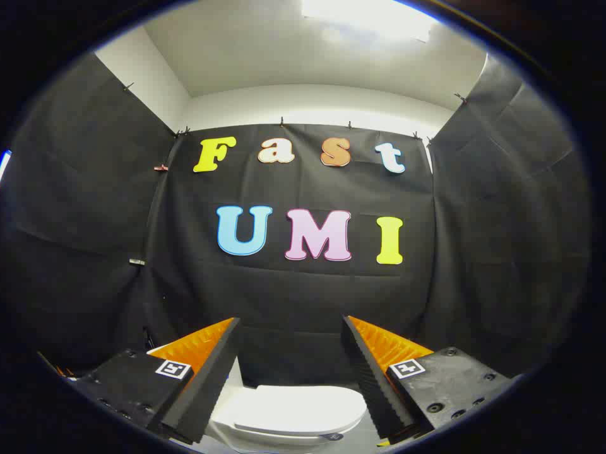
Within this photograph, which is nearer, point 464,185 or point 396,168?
point 464,185

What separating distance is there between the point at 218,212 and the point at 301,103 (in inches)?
60.87

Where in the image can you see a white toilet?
(289, 413)

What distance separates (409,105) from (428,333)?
269.3cm

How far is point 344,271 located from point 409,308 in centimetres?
46.5

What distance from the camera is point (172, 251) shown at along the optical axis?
1.049 metres

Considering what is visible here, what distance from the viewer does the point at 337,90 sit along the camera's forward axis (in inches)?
75.44

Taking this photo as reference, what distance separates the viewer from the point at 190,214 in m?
1.144

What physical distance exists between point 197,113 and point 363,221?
2114 mm

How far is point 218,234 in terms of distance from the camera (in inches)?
43.06

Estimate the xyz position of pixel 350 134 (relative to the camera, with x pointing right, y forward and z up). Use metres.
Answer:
(0.393, 1.526, 0.878)

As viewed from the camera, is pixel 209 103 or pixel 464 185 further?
pixel 209 103

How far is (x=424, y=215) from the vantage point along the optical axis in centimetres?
120.4

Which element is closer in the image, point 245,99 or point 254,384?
point 254,384

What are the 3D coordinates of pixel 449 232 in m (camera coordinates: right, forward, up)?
(0.892, 1.029, -0.026)

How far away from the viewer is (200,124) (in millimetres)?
1614

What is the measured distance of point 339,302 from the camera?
3.172 feet

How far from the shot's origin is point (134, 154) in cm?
95.4
